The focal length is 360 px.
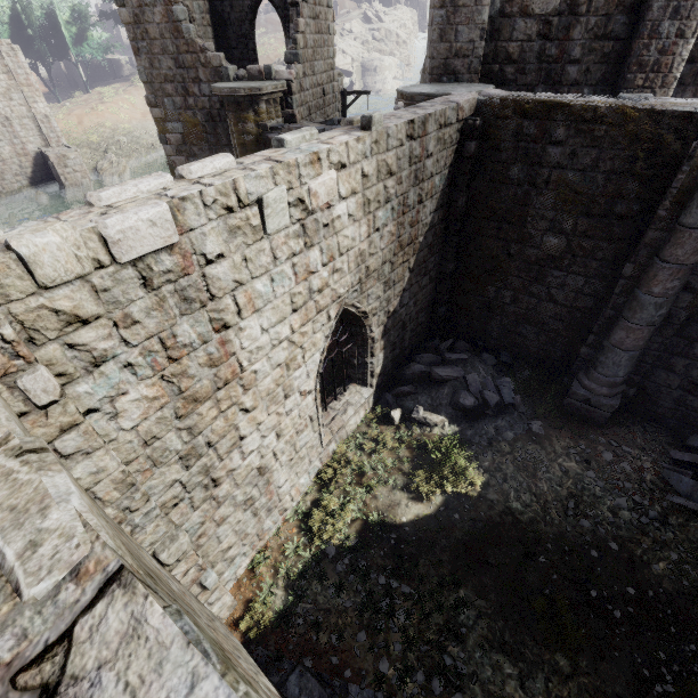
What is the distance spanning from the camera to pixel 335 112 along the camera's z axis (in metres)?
17.7

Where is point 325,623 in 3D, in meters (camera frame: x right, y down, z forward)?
(-0.42, 4.85, 6.51)

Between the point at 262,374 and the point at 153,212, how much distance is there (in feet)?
9.09

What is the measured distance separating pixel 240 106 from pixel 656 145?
11.6 meters

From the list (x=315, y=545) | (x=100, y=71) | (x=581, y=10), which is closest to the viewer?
(x=315, y=545)

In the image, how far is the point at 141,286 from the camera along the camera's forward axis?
3.44 meters

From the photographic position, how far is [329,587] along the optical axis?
689cm

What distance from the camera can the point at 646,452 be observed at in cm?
851

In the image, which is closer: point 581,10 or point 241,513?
point 241,513

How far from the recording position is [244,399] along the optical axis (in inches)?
208

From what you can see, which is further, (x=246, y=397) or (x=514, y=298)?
(x=514, y=298)

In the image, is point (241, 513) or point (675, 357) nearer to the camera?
point (241, 513)

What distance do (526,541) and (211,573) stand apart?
5875mm

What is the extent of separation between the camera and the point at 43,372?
2.76m

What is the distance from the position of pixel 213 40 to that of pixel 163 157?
74.6 feet

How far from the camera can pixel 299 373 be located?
20.6 ft

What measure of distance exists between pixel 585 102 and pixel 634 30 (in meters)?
4.95

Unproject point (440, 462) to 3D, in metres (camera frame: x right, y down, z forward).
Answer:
(2.12, 2.63, 8.51)

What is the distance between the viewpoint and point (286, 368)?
5895mm

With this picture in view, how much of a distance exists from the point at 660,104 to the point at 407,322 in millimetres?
6129

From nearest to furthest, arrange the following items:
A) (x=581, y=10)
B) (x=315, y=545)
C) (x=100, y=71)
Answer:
(x=315, y=545), (x=581, y=10), (x=100, y=71)

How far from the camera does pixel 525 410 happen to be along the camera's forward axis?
9.47m

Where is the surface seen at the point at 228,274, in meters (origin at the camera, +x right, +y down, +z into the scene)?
(-1.39, -0.86, 4.18)
